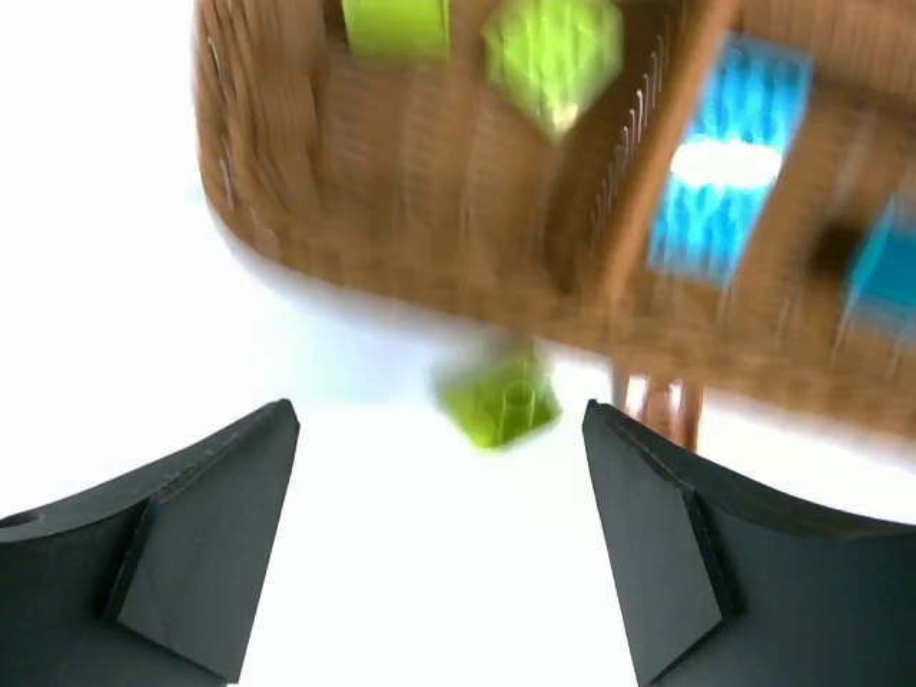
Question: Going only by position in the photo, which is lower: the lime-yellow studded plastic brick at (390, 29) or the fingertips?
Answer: the fingertips

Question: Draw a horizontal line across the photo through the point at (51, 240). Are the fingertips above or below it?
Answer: below

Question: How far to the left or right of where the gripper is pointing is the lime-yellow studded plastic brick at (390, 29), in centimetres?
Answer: 1.6 centimetres left

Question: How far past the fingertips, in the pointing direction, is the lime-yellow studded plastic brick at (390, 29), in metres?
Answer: 0.108 metres

